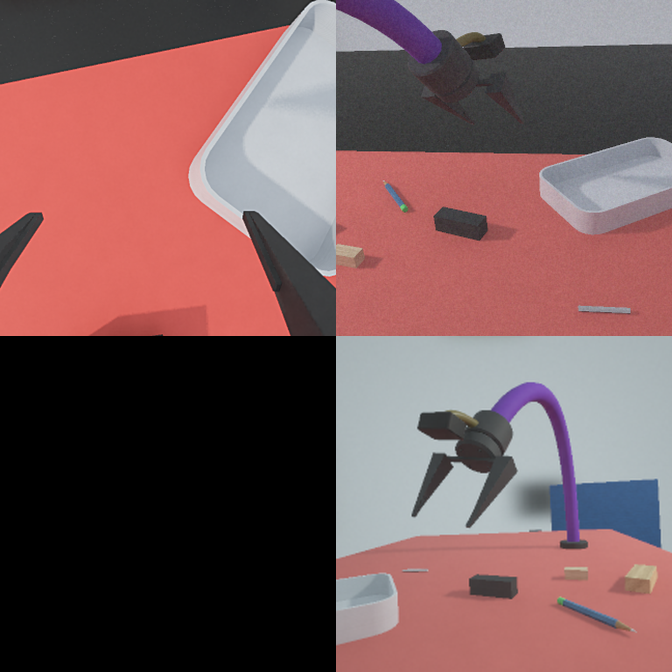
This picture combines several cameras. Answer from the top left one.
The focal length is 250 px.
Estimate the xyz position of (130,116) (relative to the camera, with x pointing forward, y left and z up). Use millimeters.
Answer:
(258, 38, 54)

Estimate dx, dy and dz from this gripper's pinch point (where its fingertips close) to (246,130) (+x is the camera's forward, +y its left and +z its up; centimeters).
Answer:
(16.6, -9.6, 6.2)

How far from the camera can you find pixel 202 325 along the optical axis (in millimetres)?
232

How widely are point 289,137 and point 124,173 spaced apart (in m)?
0.186

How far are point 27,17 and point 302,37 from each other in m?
1.355

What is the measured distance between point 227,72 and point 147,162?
14.1 centimetres

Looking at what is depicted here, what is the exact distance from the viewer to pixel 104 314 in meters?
0.220

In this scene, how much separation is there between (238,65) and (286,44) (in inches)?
2.79

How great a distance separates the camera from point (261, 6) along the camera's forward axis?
4.814 ft

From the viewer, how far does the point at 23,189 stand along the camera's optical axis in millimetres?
227

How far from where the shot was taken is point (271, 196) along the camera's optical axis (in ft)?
0.870

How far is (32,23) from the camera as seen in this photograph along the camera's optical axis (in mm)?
1208

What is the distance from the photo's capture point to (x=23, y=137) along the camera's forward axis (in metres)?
0.236

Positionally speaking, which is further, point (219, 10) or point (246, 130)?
point (219, 10)

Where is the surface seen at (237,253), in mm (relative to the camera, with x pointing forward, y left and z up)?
(251, -69, -85)

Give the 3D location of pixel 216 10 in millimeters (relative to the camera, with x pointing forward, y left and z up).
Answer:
(1408, -271, 884)

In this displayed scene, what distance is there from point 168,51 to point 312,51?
7.15 inches

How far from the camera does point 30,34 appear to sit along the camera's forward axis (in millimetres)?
1196

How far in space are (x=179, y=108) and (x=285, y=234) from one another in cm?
17.2

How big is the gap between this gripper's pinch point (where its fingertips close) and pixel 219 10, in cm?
161.0

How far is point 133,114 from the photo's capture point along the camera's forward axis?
0.849 ft
